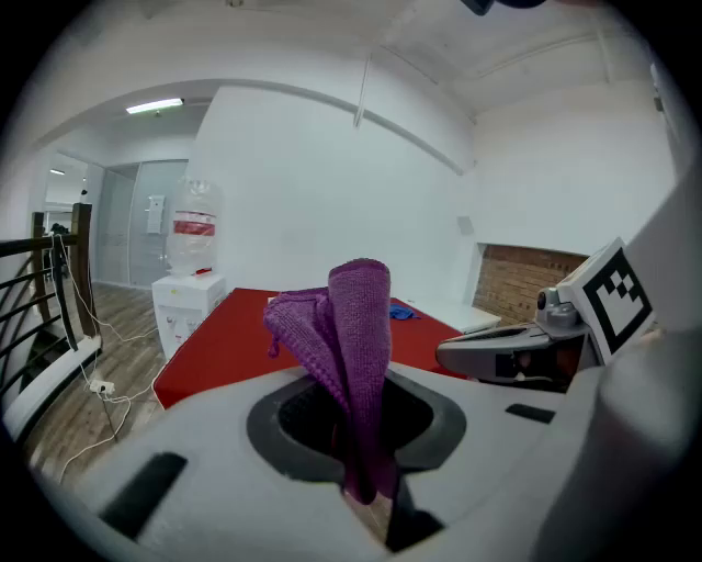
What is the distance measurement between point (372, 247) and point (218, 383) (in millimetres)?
1144

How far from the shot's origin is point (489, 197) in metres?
1.342

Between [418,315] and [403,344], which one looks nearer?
[403,344]

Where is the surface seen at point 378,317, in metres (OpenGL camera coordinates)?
(0.012, -0.018, -0.077)

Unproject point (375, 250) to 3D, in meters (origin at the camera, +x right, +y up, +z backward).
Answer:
(0.172, 0.220, -1.229)

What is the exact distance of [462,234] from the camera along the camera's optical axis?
1.612 metres

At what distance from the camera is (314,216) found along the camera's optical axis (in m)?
1.006

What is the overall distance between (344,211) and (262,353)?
37.99 inches

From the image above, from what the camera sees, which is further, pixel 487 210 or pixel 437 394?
pixel 487 210

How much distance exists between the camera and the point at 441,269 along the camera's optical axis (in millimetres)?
1574

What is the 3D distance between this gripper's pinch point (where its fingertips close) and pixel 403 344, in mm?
619

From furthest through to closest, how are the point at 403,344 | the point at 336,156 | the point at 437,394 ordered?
the point at 336,156, the point at 403,344, the point at 437,394

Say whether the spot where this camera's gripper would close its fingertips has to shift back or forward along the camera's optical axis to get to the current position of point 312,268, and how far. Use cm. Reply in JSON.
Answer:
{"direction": "forward", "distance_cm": 96.2}

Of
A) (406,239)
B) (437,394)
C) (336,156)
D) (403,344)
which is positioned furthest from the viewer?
(406,239)

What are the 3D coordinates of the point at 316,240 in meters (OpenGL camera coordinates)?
(-0.236, 0.254, -1.044)

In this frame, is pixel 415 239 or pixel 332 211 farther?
pixel 415 239

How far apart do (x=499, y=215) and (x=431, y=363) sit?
169.3 centimetres

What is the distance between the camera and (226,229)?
81.5cm

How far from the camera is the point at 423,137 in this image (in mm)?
1138

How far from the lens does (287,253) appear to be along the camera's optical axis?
39.01 inches

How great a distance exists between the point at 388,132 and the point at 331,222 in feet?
2.999

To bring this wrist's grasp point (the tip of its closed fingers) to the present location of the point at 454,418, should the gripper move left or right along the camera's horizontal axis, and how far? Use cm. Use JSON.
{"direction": "right", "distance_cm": 2.9}

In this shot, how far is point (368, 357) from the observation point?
0.073 metres

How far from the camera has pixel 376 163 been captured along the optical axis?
42.54 inches

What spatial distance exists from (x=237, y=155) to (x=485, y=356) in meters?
1.299

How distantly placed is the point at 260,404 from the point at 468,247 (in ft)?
6.669

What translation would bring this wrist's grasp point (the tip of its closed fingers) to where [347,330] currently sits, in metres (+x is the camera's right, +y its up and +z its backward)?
(-0.011, 0.029, 0.033)
